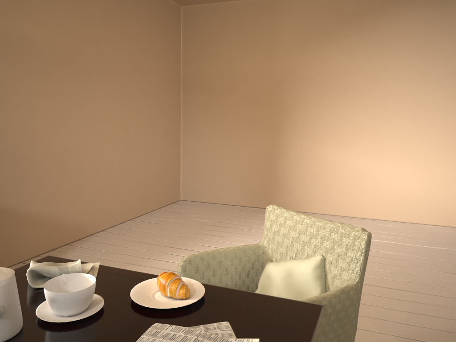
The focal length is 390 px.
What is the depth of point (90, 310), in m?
0.950
